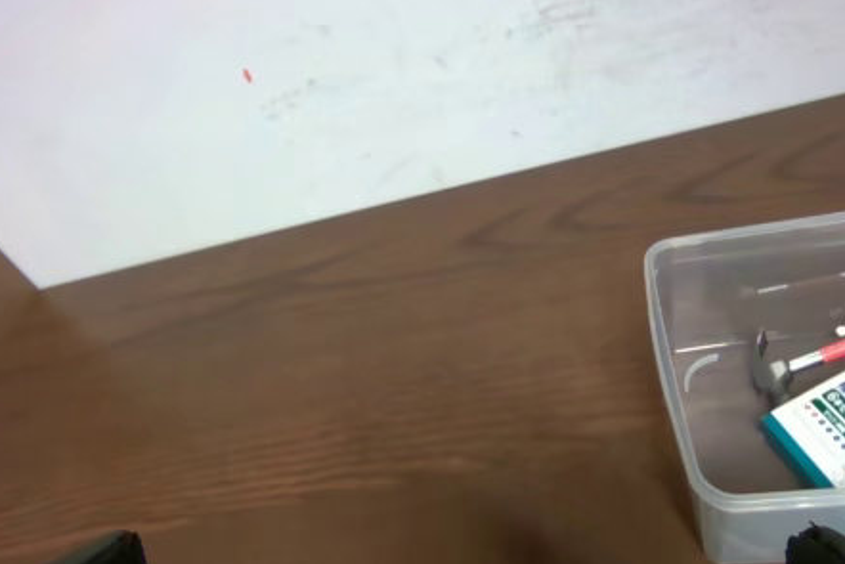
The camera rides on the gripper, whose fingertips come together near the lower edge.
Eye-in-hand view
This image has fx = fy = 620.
Question: Along the approach vector, what's the offset from the TCP to the box at (x=790, y=278)?
(A) 6.8 in (B) 12.2 in
Answer: (B) 12.2 in

Question: The box at (x=790, y=278), left of the hand or right of it?
(A) left (B) right
Answer: (B) right

